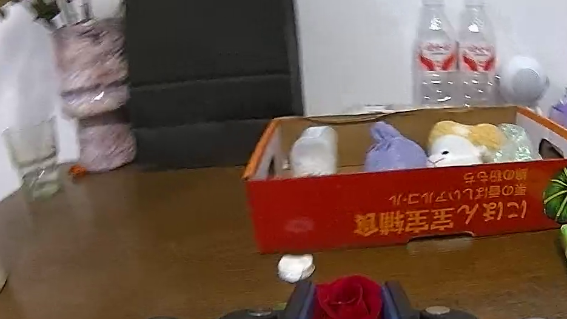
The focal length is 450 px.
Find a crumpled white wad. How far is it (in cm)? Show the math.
Location: (294, 267)
Endpoints: (277, 269), (314, 268)
Size in the image = √((314 − 277)² + (269 − 268)²) = 37 px
Physical size ≈ 2.9 cm
Distance from the camera = focal length × physical size / size in the image = 450 × 2.9 / 37 = 35.3 cm
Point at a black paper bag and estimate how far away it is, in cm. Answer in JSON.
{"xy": [211, 47], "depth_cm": 58.7}
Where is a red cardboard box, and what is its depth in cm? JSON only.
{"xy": [425, 208], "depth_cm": 37.7}
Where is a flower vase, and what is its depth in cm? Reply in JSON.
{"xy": [93, 101], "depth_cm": 60.2}
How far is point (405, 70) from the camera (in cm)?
71.4
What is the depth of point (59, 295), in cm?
32.6
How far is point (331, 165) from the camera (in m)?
0.49
